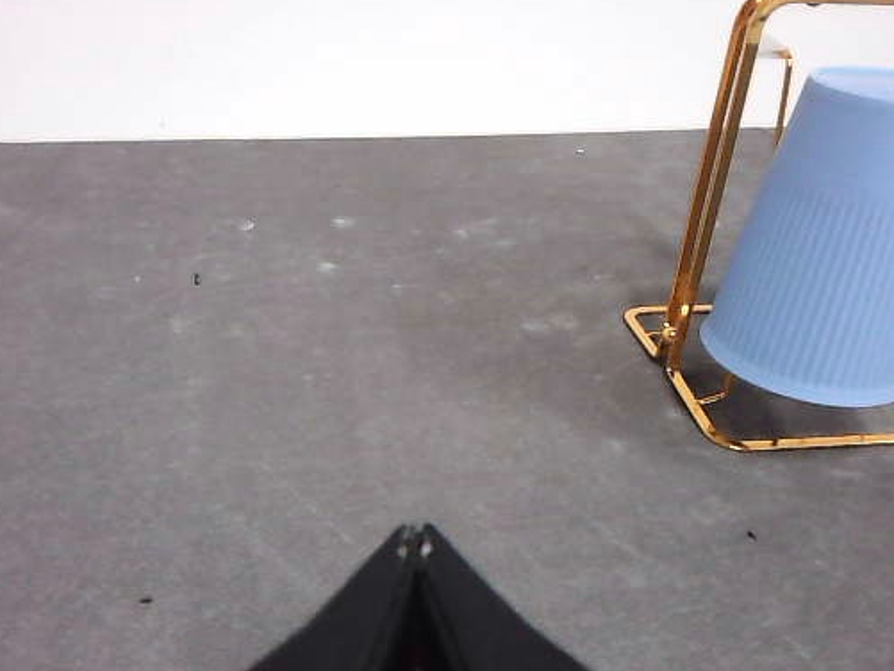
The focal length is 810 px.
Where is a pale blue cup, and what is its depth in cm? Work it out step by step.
Location: (827, 293)
Opposite edges: (798, 398), (881, 70)
Apparent span = √((881 - 798)² + (398 - 70)²) = 338 px
True span ≈ 11.9 cm
Distance = focal length · true span / apparent span = 810 · 11.9 / 338 = 28.5 cm
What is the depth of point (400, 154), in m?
0.671
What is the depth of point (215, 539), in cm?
29.7
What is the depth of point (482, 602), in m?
0.101
